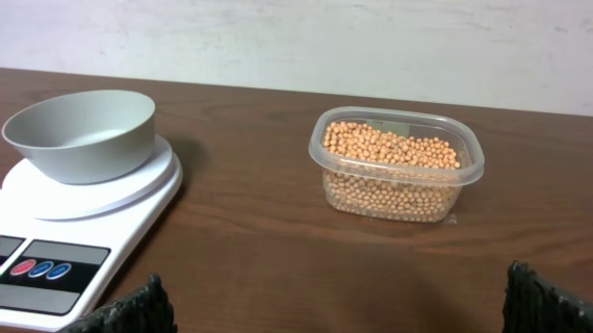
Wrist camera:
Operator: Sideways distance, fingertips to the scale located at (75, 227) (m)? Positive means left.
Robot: 0.21
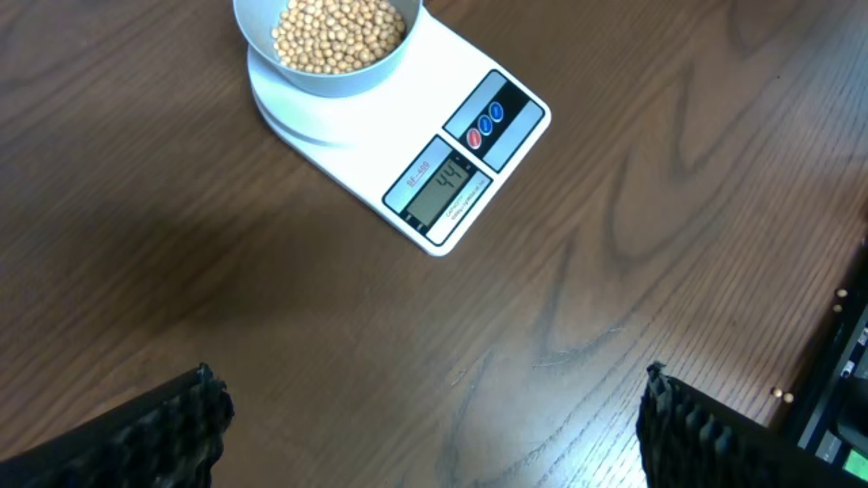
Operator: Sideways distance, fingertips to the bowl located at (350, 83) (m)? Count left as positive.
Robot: 0.06
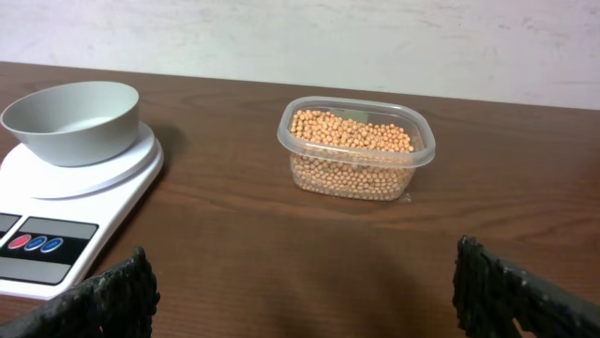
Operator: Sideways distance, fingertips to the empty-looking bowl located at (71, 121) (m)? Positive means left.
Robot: 0.26
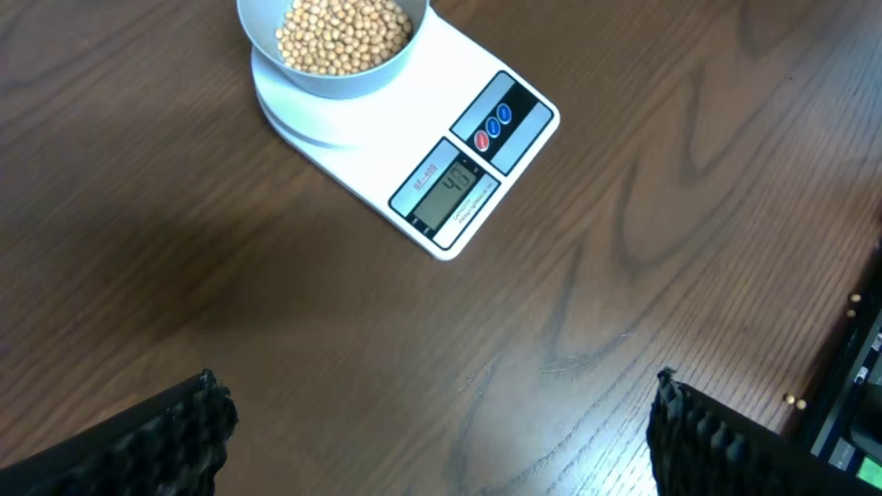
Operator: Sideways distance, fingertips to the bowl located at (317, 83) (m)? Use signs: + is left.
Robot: 0.08
